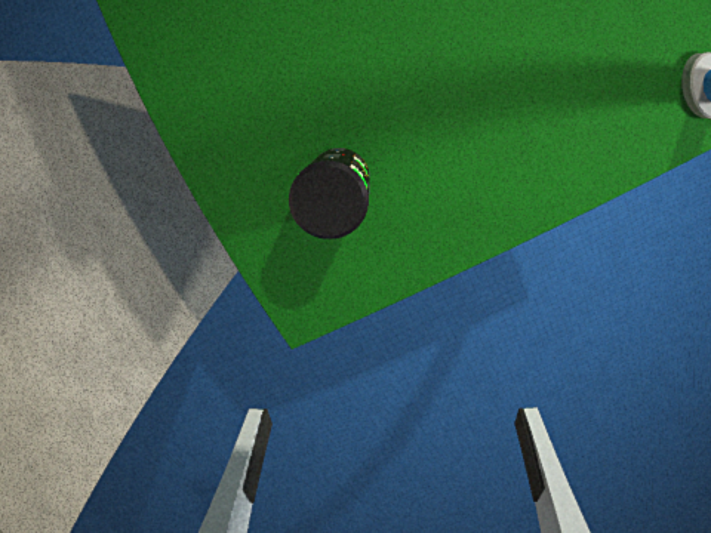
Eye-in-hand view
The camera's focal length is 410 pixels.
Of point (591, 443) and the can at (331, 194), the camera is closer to the can at (331, 194).
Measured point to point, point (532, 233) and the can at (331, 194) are 263 mm apart.
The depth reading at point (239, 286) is 1334 mm.
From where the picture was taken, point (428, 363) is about 1418 mm away.
